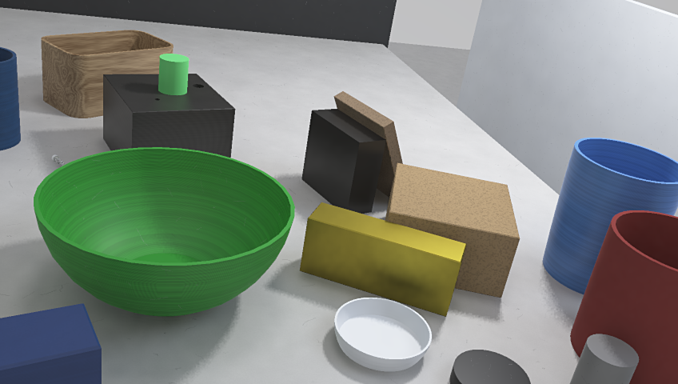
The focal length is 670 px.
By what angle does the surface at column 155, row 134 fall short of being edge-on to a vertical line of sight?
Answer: 0 deg
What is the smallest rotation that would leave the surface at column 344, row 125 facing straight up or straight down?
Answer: 0 deg
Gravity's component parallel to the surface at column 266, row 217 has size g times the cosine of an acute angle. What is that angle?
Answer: 21 deg
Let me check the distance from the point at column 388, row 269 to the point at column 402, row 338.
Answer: 2 inches
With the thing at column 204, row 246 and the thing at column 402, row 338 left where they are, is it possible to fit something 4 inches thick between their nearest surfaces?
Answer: No
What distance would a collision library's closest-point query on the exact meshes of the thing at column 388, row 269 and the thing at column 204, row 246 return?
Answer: 1 inch
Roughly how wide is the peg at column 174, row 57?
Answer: 1 inch
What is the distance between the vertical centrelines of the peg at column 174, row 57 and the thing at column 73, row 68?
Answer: 7 inches
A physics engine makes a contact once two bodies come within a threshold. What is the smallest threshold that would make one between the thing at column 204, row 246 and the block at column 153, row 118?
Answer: 3 inches
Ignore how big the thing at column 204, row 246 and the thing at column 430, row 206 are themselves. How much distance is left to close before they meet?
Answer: 3 inches
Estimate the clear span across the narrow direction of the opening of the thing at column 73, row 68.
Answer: 3 inches
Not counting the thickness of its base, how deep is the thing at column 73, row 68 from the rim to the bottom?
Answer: 3 inches
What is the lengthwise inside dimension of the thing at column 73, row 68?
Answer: 5 inches
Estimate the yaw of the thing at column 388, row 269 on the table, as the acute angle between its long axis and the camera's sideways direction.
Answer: 18 deg
